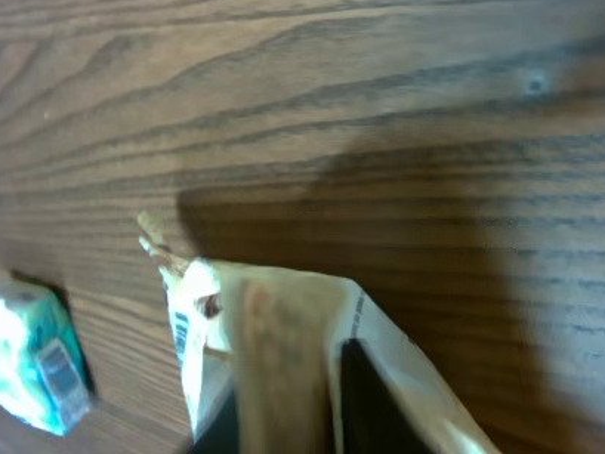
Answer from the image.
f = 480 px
> Estimate how much forward motion is left before the fingertips draw even with the green packet at (x=14, y=315).
The forward distance from the fingertips along the gripper's pointing direction to the green packet at (x=14, y=315) is 4.2 in.
> In order to align with the green packet at (x=14, y=315), should the arm translate left or right?
Relative to the gripper, the green packet at (x=14, y=315) is on the left.
